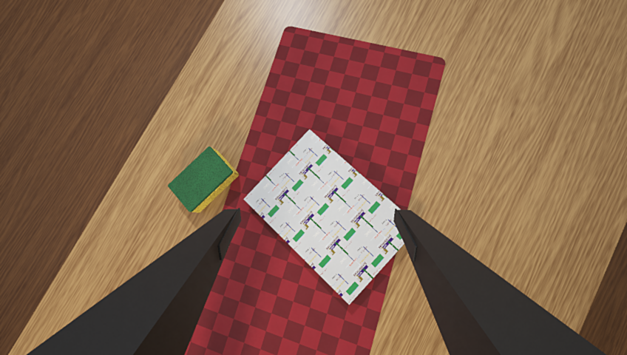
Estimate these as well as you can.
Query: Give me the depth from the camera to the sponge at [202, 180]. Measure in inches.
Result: around 17.4 inches
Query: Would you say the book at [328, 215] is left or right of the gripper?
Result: right
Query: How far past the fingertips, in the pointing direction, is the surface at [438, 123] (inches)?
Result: around 12.9 inches
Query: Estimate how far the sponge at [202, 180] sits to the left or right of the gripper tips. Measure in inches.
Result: left: 7.0 inches
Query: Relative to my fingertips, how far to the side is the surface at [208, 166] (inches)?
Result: left: 6.7 inches
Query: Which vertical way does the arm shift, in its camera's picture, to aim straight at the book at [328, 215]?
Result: down
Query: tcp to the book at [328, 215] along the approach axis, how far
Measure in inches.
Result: around 10.0 inches
